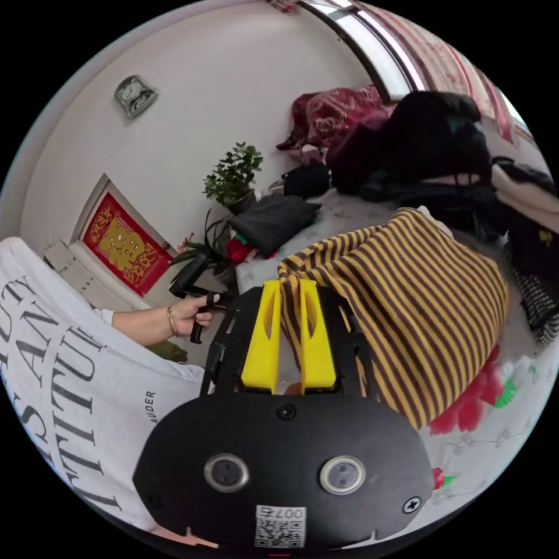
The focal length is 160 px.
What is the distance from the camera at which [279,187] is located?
0.794 meters

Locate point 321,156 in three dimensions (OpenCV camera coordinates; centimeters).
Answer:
(22.4, -69.4, 71.6)

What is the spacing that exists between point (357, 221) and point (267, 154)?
0.890m

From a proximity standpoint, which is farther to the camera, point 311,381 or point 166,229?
point 166,229

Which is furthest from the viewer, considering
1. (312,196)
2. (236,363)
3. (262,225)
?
(312,196)

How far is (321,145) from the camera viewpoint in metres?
0.711

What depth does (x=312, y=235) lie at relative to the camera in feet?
1.532

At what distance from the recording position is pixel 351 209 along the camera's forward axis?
464 mm

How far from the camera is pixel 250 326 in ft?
0.265

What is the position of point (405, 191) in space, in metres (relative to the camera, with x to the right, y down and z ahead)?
(0.310, -0.229, 0.295)

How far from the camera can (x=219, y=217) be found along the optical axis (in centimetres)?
95.5

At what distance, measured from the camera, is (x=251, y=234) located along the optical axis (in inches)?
18.54

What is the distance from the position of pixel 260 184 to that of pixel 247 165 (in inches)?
14.92

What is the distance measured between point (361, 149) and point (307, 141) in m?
0.686

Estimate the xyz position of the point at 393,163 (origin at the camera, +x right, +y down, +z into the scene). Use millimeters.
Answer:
(274, -291, 272)

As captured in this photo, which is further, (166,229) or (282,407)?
(166,229)

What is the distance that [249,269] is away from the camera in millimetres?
504

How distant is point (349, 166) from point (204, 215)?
2.851ft

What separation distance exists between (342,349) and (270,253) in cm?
44.4

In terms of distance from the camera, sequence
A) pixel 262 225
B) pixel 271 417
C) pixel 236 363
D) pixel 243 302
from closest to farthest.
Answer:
pixel 271 417 → pixel 236 363 → pixel 243 302 → pixel 262 225

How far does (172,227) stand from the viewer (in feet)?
2.848

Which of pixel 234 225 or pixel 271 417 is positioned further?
pixel 234 225

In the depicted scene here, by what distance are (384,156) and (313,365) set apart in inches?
19.01
